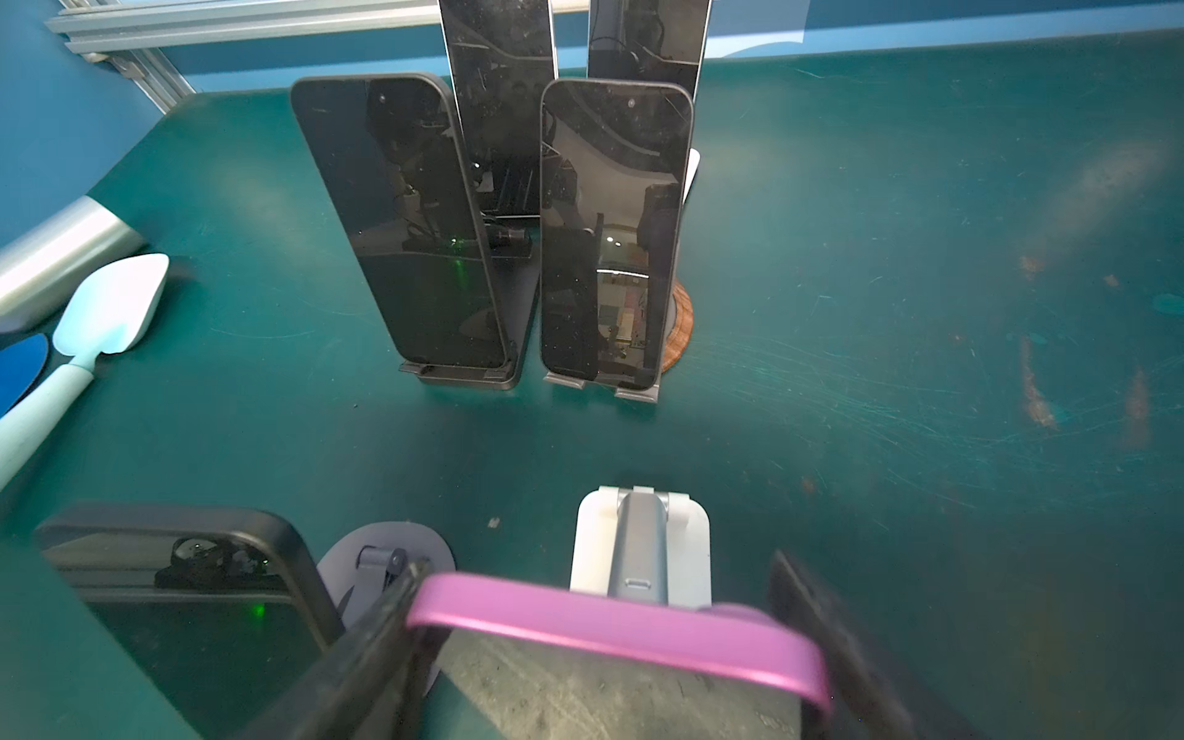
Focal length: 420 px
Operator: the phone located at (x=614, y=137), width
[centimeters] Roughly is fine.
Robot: approximately 7cm
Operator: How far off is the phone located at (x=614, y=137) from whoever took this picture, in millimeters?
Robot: approximately 191mm
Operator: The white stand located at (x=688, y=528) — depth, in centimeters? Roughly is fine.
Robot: approximately 21cm
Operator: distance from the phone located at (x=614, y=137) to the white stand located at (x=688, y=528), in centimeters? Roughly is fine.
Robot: approximately 18cm
